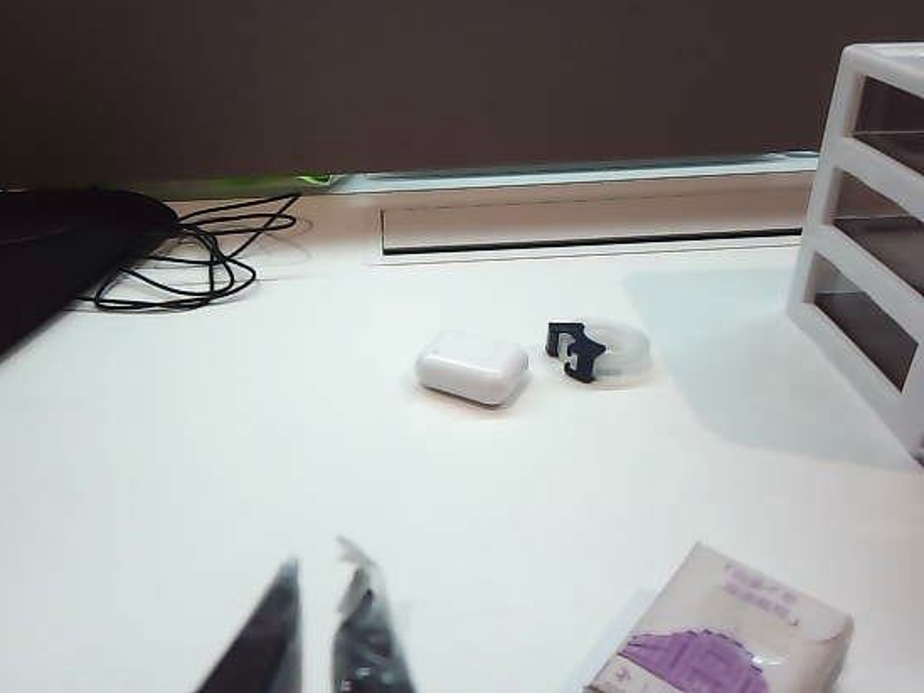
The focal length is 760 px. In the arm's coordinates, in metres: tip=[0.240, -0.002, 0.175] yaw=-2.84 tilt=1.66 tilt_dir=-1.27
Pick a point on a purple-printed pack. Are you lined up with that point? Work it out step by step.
Purple-printed pack: at (727, 629)
Going straight down, the gripper lands: below the image
Offset right in the image ≈ 0.104 m
Offset up in the image ≈ 0.104 m
Image right, in the arm's axes = (cos(yaw), sin(yaw)) = (cos(-2.84), sin(-2.84)) = (-0.955, -0.297)
Image up, in the arm's axes = (-sin(yaw), cos(yaw)) = (0.297, -0.955)
Move = offset right · image right + offset up · image up = 0.104 · (-0.955, -0.297) + 0.104 · (0.297, -0.955) = (-0.068, -0.130) m
Target = tip + move = (0.240, -0.002) + (-0.068, -0.130) = (0.172, -0.132) m
Distance to move = √((-0.068)² + (-0.130)²) = 0.147 m
Lined up (within 0.02 m)? 0.147 ≥ 0.02, so no
